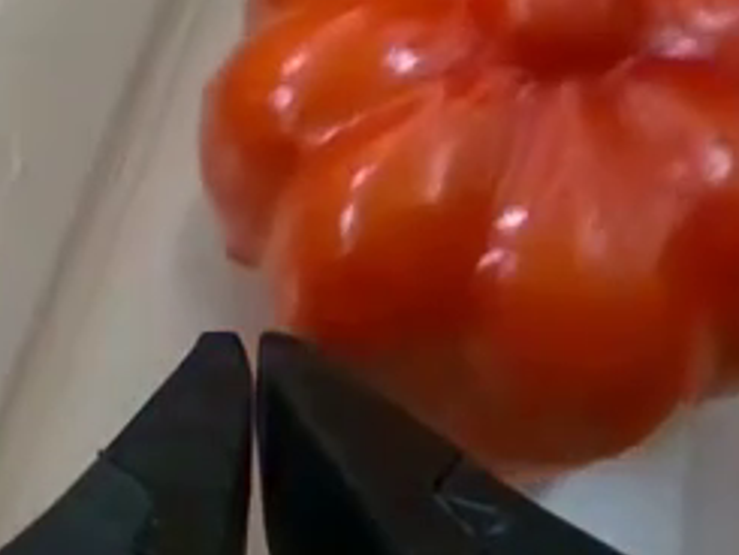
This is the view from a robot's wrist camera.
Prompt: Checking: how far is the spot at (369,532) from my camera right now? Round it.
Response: The camera is 7 centimetres from the spot at (369,532).

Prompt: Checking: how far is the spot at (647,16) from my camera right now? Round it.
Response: The camera is 11 centimetres from the spot at (647,16).

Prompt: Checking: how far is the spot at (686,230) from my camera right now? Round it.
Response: The camera is 10 centimetres from the spot at (686,230).

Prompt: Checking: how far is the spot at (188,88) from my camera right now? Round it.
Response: The camera is 17 centimetres from the spot at (188,88).

